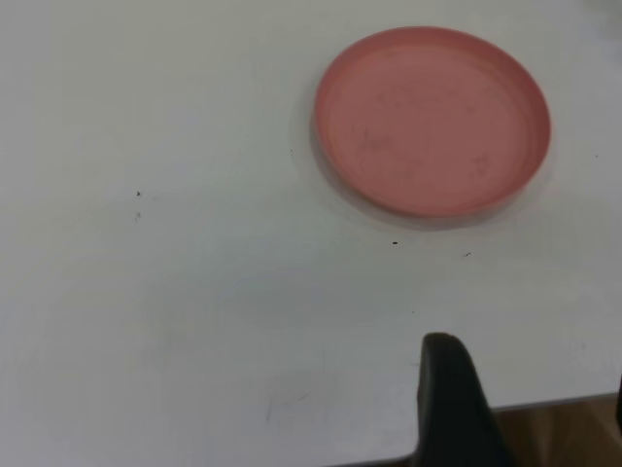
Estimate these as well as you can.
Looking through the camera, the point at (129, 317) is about 0.45 m away.
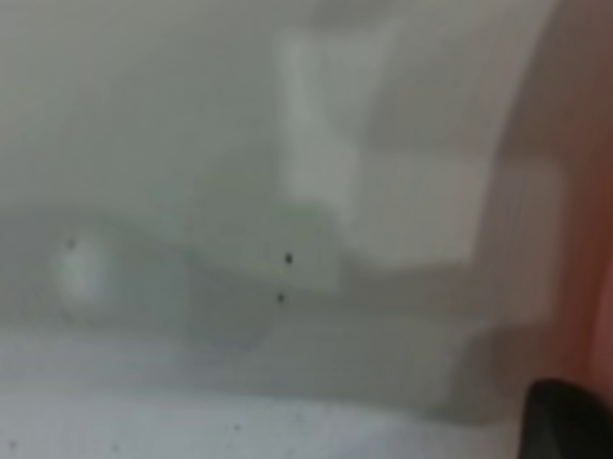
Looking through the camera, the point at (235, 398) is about 0.12 m away.
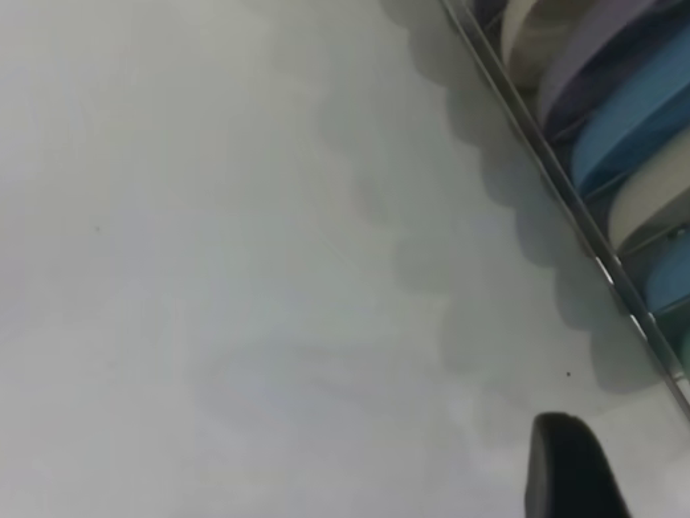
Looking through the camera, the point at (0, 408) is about 0.25 m away.
